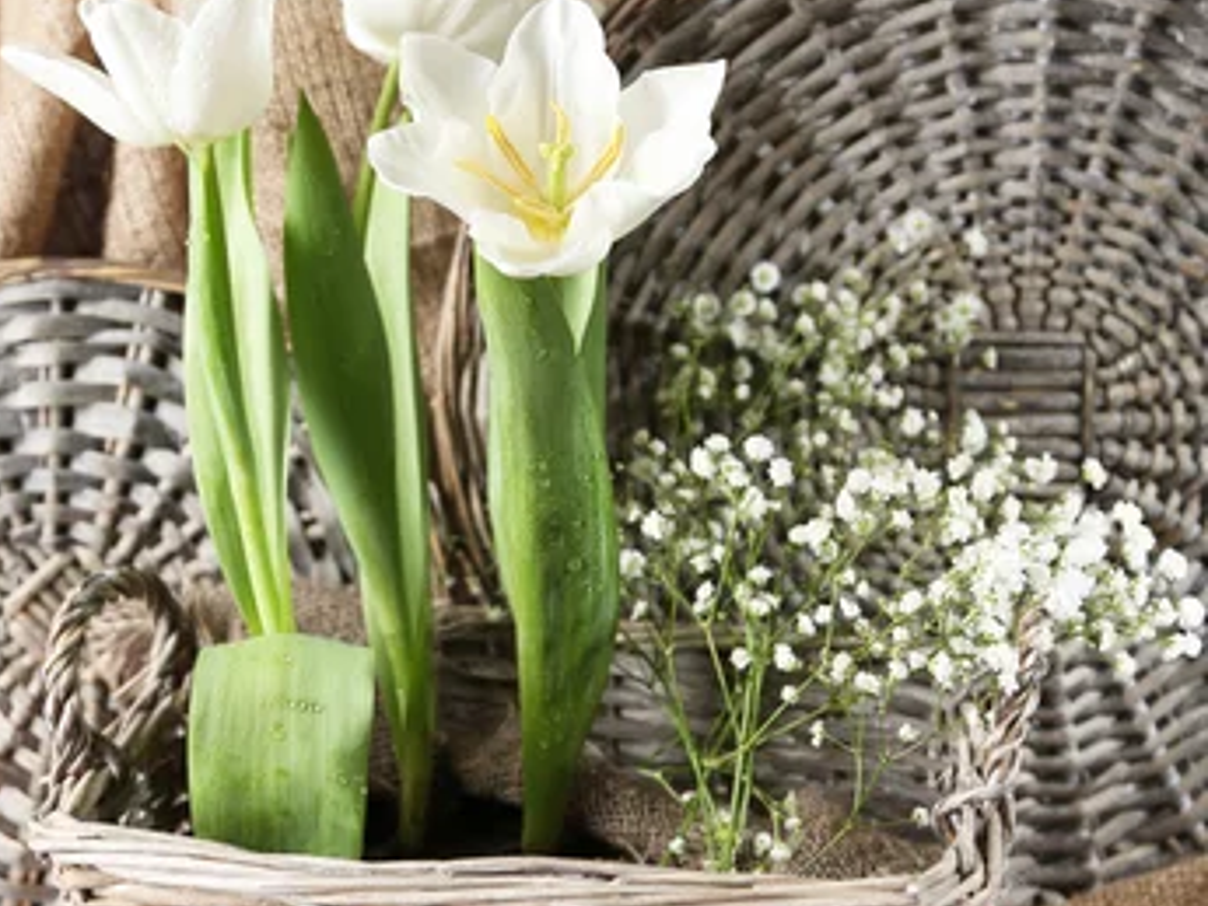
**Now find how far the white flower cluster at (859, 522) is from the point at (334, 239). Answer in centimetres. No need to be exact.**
About 15 cm.

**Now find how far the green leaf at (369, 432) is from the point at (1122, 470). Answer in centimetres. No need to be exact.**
About 26 cm.

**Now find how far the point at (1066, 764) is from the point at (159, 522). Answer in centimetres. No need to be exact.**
About 28 cm.

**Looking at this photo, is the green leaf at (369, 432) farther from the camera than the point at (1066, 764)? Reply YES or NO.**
NO

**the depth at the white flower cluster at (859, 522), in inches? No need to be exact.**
Roughly 34 in from the viewpoint.

